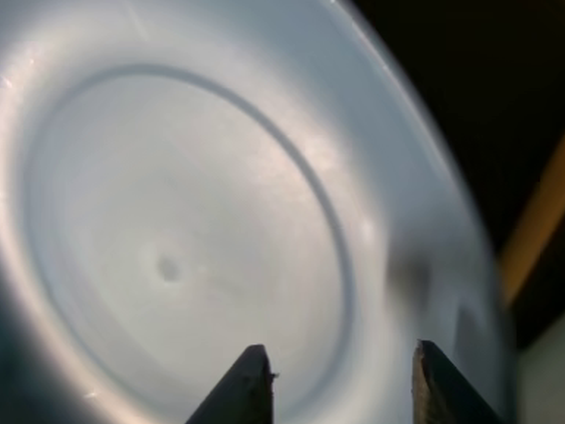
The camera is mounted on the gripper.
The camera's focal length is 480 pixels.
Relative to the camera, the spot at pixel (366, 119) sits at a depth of 11.0 cm.
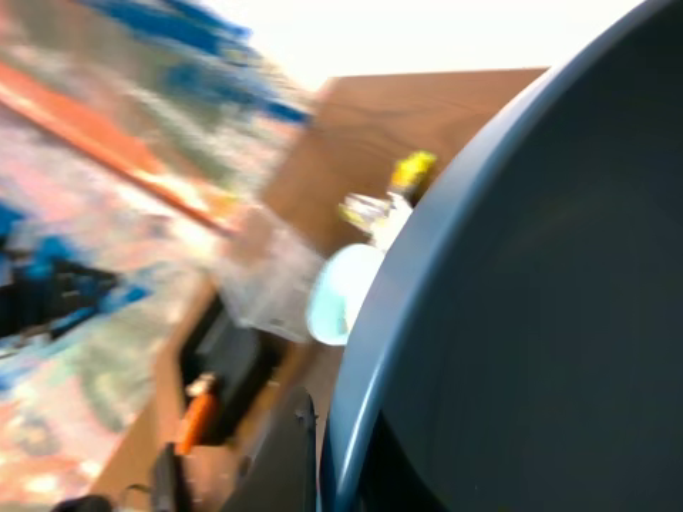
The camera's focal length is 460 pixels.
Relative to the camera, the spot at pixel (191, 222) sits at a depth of 105.6 cm.
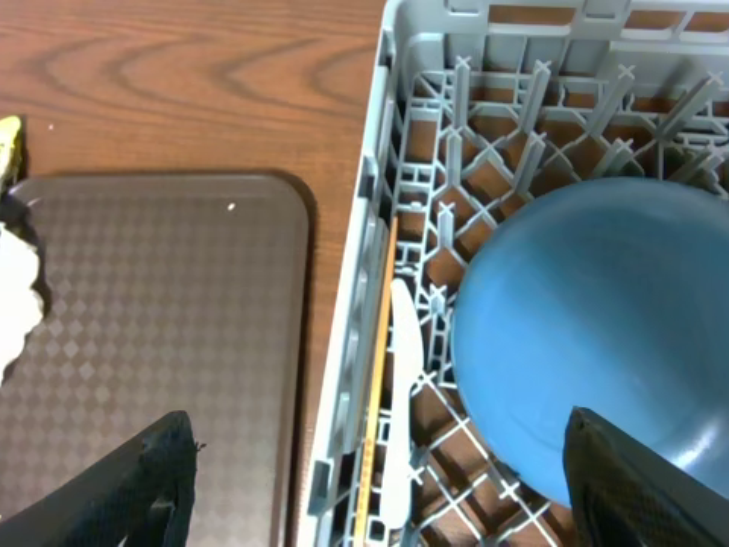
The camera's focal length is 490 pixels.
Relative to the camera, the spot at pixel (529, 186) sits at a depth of 36.5 cm.
